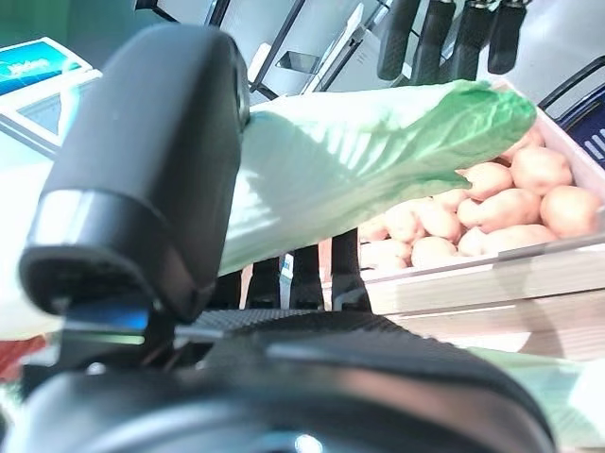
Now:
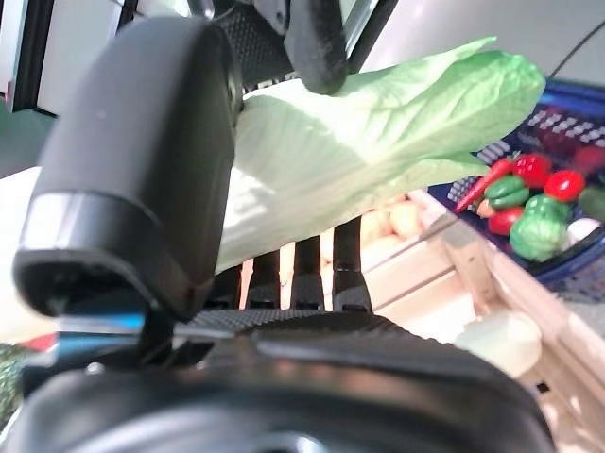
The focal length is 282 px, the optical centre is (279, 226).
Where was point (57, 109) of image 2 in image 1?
[171, 10]
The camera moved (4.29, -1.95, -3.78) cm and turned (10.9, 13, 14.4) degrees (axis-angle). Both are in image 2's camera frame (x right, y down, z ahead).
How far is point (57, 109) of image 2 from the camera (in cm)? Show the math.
In image 1: (171, 10)
Lens distortion: small
Without the rotation = (171, 10) rotated by (-10.9, -13, -14.4) degrees = (60, 103)
Disparity in y = 103 - 109 = -6 px, too small to triangulate
Estimated depth: about 152.5 cm
